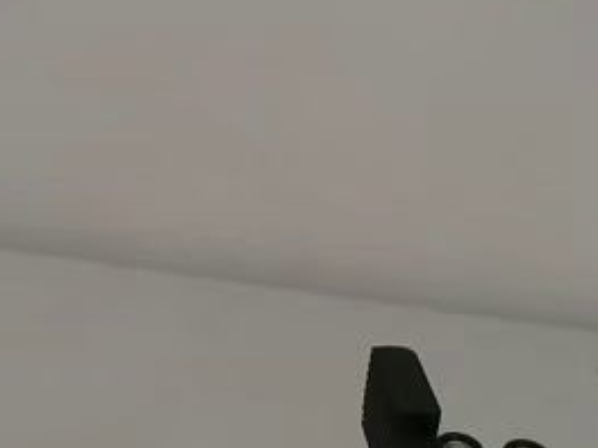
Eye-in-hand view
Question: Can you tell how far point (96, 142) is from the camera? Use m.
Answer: About 0.45 meters from the camera.

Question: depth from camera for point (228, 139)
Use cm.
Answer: 44 centimeters, roughly.

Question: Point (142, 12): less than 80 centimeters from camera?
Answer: yes

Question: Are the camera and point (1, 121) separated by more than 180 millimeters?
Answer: yes

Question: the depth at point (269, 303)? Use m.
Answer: It's about 0.42 meters away.

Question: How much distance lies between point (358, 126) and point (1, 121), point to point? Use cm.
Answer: I get 18 centimeters.

